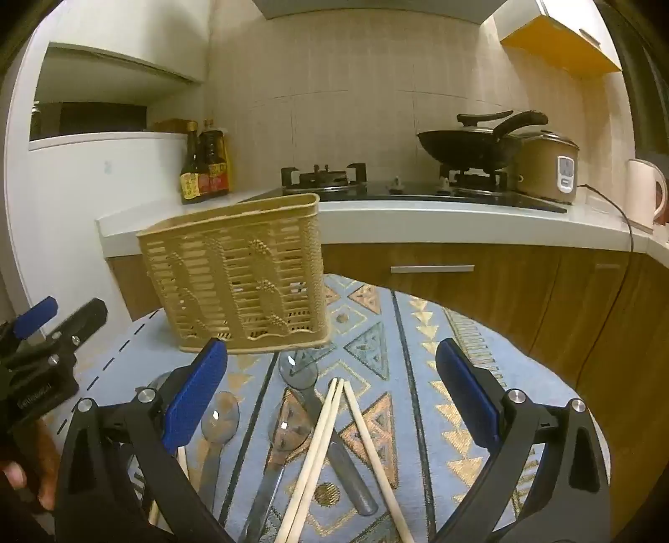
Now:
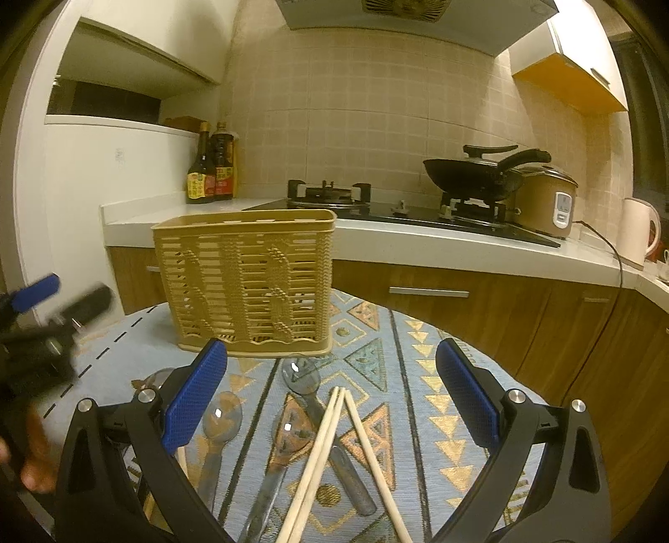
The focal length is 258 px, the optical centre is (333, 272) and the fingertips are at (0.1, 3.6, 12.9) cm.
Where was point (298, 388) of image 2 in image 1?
[296, 382]
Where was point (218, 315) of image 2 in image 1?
[212, 314]
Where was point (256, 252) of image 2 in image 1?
[241, 245]
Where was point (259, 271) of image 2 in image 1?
[246, 265]
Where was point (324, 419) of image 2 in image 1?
[322, 415]
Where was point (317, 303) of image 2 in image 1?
[309, 292]
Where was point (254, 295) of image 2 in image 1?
[246, 289]
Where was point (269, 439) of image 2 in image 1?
[266, 437]
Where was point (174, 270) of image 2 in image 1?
[165, 273]
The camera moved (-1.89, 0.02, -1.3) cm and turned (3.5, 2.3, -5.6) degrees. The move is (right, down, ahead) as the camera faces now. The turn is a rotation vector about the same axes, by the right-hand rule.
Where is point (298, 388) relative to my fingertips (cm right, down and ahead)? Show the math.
Same point in image 1: (296, 382)
Lens distortion: small
Corrected for the turn = (296, 382) rotated by (-3.5, -2.3, 5.6) degrees = (272, 397)
Shift in x = 272 - 298 = -26 px
Pixels from centre = 272 - 333 = -61 px
Depth = (focal length × move right - pixels from centre × move ahead) / shift = (258 × (-1.89) - (-61) × (-1.3)) / (-26) = (-487.62 - 79.3) / (-26) = -566.92 / (-26) = 21.8 cm
Right of the camera ≈ -3.3 cm
Down from the camera ≈ 10.7 cm
From the fingertips = (right, down, depth) - fingertips = (-3.3, 10.7, 21.8) - (0.1, 3.6, 12.9) = (-3.4, 7.1, 8.9) cm
Would the fingertips close on that exact spot? no
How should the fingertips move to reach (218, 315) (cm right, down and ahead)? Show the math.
Same point in image 1: (212, 314)
Lens distortion: too large to triangulate
Depth by eye ≈ 23.9 cm
Right of the camera ≈ -11.6 cm
Down from the camera ≈ 4.4 cm
From the fingertips = (right, down, depth) - fingertips = (-11.6, 4.4, 23.9) - (0.1, 3.6, 12.9) = (-11.7, 0.8, 11.0) cm
Would the fingertips close on that exact spot? no
